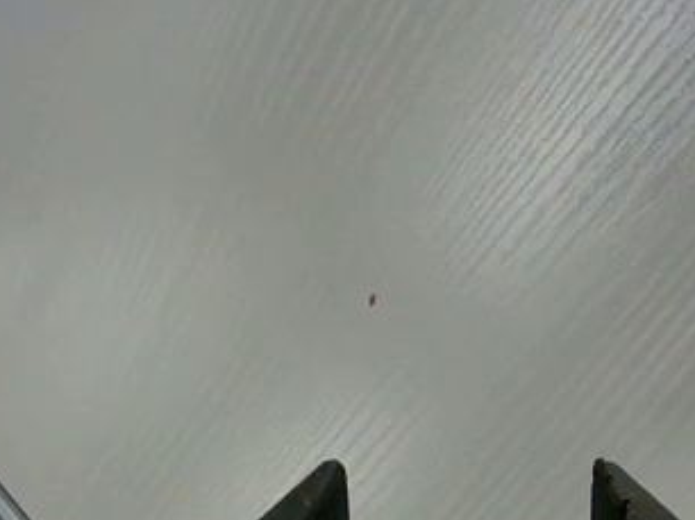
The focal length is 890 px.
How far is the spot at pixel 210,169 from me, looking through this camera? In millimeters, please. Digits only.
274
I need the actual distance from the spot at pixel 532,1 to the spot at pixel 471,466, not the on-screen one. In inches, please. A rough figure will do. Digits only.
5
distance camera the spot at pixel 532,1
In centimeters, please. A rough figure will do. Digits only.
20
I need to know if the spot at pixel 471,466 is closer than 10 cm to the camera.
No
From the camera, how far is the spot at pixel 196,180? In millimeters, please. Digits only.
278
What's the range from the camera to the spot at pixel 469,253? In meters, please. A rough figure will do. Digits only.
0.22
